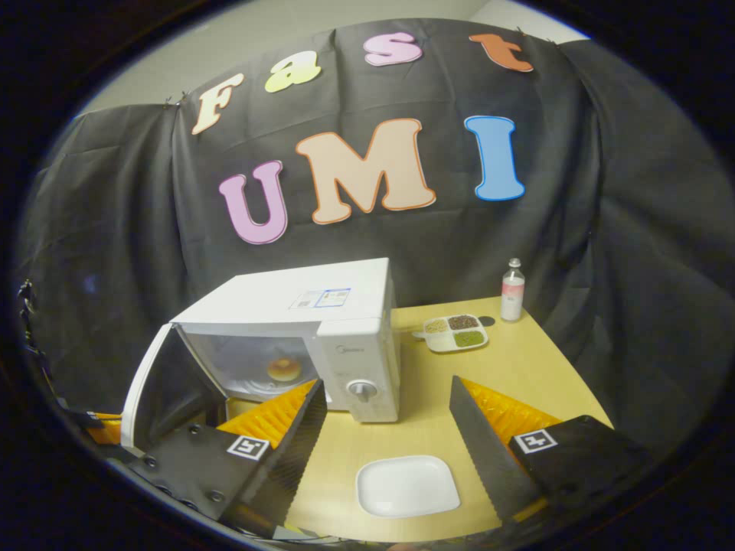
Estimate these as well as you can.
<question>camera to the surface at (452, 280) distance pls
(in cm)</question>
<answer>73.7</answer>
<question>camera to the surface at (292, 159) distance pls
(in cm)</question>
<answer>65.4</answer>
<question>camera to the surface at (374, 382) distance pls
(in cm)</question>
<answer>30.9</answer>
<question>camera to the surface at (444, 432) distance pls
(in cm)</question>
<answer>31.7</answer>
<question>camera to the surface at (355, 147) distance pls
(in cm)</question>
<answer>60.8</answer>
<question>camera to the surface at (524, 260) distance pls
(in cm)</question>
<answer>65.4</answer>
